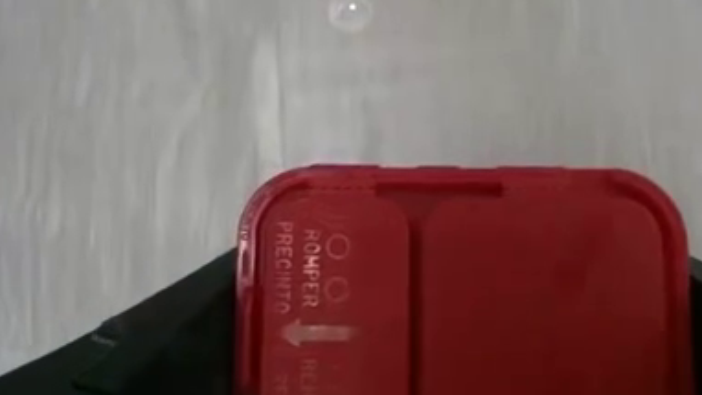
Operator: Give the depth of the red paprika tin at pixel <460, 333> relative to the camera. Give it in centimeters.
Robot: 8.2 centimeters, roughly.
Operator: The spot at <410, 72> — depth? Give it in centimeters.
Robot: The depth is 17.1 centimeters.
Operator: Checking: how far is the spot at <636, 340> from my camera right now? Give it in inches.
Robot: Estimated at 3.1 inches.
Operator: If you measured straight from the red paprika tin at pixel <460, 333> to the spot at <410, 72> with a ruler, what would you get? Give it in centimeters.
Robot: It's about 10.4 centimeters.
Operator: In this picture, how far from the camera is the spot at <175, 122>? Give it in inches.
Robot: Roughly 7.0 inches.
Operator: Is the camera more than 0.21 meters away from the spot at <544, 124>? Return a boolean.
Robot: false
